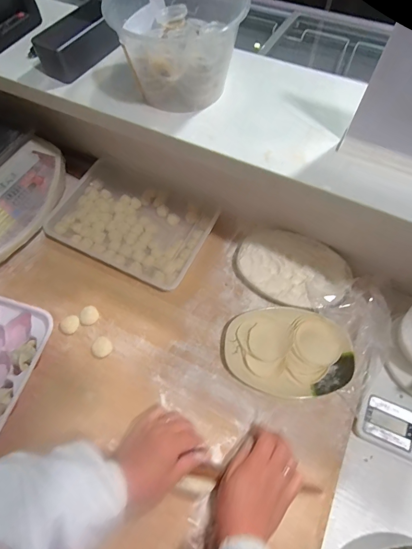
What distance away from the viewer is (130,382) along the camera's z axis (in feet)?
1.77

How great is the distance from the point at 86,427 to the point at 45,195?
42.1cm

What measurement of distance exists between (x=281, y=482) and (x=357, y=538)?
0.474 feet

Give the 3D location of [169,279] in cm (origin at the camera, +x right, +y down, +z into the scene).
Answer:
(-6.5, 0.8, 59.1)

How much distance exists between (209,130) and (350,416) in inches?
18.12

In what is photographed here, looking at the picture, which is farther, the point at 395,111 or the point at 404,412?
the point at 404,412

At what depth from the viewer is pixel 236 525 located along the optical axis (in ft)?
1.38

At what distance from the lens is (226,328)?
562 mm

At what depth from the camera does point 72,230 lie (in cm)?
64.2

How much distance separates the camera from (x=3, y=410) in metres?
0.50

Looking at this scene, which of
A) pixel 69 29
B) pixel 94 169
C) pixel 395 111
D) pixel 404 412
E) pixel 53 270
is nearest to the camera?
pixel 395 111

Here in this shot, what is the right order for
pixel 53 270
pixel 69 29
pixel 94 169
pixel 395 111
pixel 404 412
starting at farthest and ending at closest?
1. pixel 94 169
2. pixel 53 270
3. pixel 404 412
4. pixel 69 29
5. pixel 395 111

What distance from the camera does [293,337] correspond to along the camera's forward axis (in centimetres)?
53.7

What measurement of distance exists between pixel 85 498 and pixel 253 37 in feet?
3.90

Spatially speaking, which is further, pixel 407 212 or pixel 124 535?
pixel 124 535

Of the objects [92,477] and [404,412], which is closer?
[92,477]

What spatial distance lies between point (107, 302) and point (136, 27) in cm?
42.9

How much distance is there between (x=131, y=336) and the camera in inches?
22.57

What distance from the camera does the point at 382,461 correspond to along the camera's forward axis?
51.2 cm

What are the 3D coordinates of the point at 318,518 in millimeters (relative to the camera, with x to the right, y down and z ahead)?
(147, 320, 462)

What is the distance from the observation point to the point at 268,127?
42.6cm

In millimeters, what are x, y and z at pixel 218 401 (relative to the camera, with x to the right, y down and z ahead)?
(19, 194, 526)

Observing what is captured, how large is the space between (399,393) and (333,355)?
11.6cm
